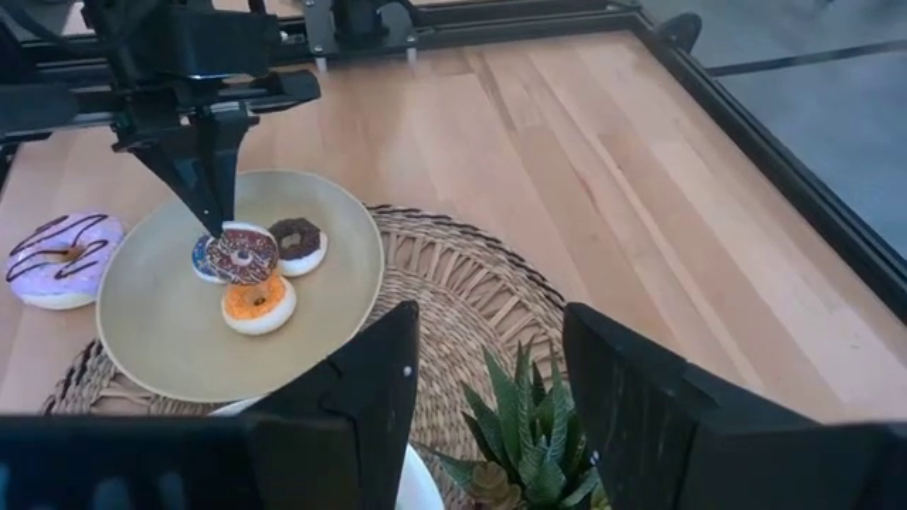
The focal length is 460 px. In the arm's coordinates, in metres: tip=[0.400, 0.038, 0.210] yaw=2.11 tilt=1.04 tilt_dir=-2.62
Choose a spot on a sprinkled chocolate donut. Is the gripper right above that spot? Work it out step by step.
Sprinkled chocolate donut: at (244, 255)
Where the gripper would land: (468, 471)
Offset right in the picture ≈ -0.154 m
Offset up in the picture ≈ 0.149 m
Picture right, in the arm's axes = (cos(yaw), sin(yaw)) = (cos(2.11), sin(2.11)) = (-0.513, 0.858)
Picture up, in the arm's axes = (-sin(yaw), cos(yaw)) = (-0.858, -0.513)
Move = offset right · picture right + offset up · picture up = -0.154 · (-0.513, 0.858) + 0.149 · (-0.858, -0.513) = (-0.049, -0.209) m
Target = tip + move = (0.400, 0.038) + (-0.049, -0.209) = (0.351, -0.171) m
Distance to move = √((-0.049)² + (-0.209)²) = 0.215 m
Lined up (within 0.02 m)? 0.215 ≥ 0.02, so no
